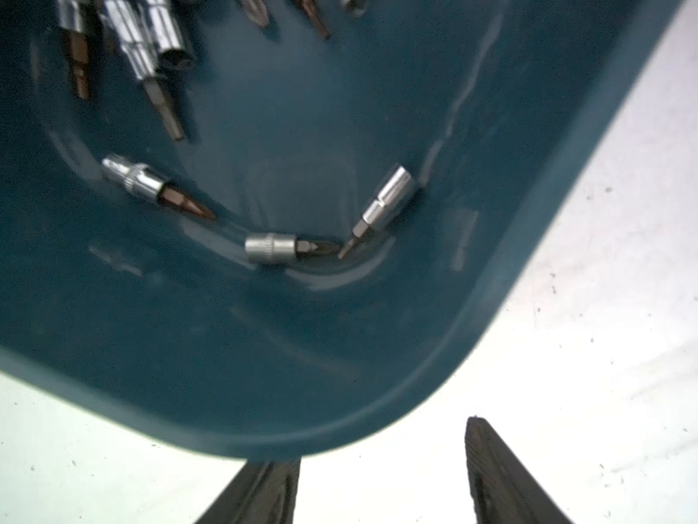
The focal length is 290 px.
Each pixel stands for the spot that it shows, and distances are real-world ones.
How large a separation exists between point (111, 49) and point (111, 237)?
0.057 metres

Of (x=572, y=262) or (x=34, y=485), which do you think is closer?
(x=572, y=262)

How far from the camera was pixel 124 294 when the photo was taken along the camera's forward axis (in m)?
0.085

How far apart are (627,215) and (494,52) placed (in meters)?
0.069

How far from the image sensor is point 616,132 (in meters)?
0.089

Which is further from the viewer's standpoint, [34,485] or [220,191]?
[34,485]

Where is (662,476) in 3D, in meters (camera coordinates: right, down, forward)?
(0.136, 0.087, 0.117)

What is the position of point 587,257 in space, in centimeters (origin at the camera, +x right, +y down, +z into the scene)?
(8.6, -0.2, 10.0)

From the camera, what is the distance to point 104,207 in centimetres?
10.8

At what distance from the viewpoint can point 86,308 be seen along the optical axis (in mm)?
77

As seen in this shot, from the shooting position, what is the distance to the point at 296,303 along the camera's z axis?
103mm

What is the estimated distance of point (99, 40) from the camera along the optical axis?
3.97 inches

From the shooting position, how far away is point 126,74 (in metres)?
0.102

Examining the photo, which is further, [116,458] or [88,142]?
[116,458]

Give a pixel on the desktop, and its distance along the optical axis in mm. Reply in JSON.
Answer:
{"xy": [620, 271], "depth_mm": 100}

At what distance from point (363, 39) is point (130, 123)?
0.273 feet

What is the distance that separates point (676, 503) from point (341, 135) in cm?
20.5

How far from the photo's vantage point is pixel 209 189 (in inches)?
4.26
